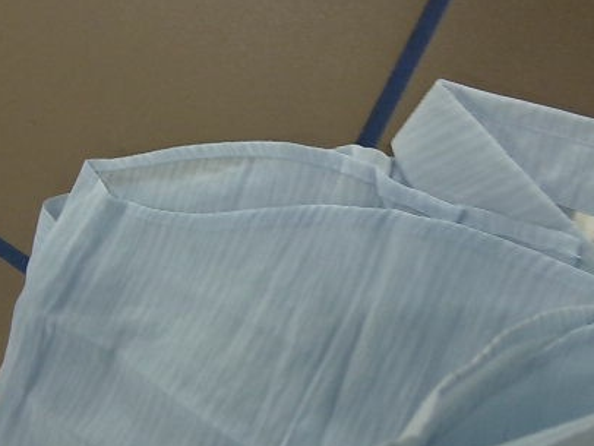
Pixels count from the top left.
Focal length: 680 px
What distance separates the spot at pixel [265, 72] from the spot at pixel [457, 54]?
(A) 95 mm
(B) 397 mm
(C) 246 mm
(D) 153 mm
A
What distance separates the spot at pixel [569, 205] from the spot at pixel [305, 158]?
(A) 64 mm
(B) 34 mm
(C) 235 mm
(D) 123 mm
D
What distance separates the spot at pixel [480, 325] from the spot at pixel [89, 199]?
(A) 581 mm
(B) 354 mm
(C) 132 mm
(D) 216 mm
D
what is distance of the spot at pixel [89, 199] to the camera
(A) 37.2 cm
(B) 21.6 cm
A
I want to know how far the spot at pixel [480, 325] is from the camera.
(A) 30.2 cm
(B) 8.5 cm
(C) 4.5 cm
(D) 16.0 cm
A
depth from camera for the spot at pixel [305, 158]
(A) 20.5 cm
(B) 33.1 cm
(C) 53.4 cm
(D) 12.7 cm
B
